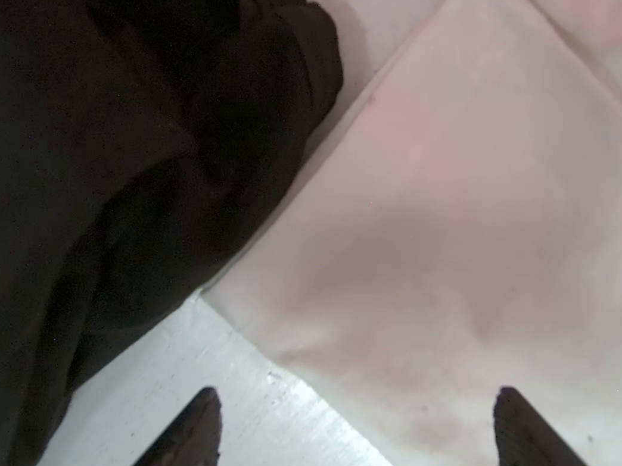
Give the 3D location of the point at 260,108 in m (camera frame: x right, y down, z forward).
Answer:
(-0.011, -0.025, 0.086)

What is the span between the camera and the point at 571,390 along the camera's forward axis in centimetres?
11.4

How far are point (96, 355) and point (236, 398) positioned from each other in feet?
0.135

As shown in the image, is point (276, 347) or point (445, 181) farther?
point (276, 347)

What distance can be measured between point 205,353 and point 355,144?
0.075 m

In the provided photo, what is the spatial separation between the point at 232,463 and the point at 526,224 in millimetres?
114

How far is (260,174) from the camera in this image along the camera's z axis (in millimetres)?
89

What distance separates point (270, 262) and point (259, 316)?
0.016 metres

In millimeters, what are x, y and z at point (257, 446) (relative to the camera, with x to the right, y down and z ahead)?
(-16, 62, 136)

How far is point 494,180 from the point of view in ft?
0.336

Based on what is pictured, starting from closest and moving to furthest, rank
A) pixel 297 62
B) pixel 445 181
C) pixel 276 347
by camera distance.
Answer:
pixel 297 62 → pixel 445 181 → pixel 276 347

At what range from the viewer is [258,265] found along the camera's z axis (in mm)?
120

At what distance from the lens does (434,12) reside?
3.71 inches

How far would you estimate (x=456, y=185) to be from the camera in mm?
105

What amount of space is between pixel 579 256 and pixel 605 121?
0.034 meters

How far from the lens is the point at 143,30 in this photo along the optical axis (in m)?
0.102

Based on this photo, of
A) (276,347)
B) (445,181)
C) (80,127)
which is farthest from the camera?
(276,347)

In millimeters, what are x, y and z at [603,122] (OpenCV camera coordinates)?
(75, -26, 93)

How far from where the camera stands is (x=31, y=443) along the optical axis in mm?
112

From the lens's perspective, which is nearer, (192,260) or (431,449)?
(192,260)

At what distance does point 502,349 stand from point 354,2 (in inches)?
3.92

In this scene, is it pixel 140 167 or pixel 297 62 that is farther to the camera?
pixel 297 62

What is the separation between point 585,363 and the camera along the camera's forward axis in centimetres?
11.1
